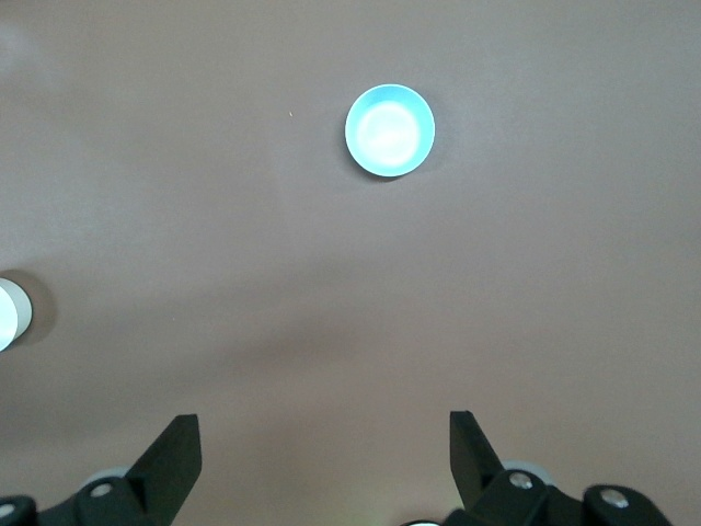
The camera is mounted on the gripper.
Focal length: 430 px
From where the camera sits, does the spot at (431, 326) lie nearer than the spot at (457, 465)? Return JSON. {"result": false}
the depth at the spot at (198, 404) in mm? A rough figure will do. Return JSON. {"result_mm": 672}
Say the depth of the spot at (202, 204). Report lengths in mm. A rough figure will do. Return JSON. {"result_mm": 624}
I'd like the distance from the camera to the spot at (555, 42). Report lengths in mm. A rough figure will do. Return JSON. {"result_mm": 581}
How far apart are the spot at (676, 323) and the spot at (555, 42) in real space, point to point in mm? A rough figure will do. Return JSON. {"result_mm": 454}
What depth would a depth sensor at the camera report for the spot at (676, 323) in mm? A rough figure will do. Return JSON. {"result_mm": 638}
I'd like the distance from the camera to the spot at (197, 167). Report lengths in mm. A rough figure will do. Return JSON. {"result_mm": 615}
